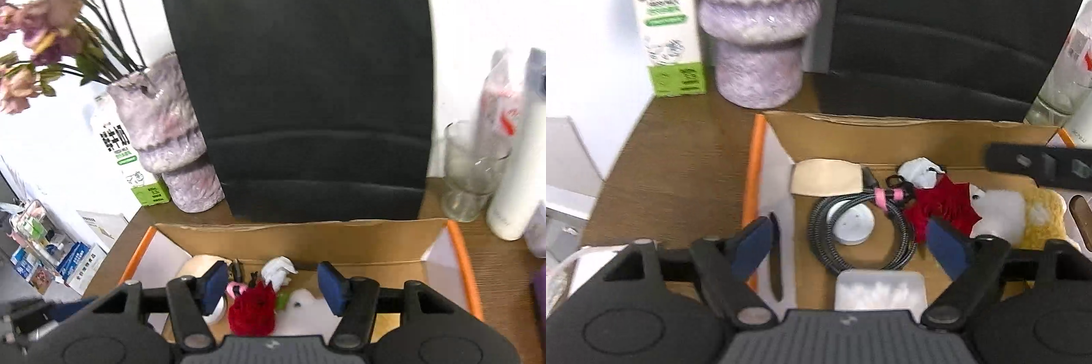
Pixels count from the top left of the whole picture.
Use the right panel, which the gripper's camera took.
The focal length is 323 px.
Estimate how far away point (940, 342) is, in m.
0.051
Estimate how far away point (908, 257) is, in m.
0.251
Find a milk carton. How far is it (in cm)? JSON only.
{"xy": [666, 0], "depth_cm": 27.7}
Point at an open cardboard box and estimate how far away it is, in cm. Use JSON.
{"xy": [896, 130], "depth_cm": 28.8}
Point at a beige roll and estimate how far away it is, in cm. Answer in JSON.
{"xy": [825, 179], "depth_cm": 28.7}
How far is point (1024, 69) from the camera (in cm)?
32.4
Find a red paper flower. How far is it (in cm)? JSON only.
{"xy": [943, 203], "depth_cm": 24.2}
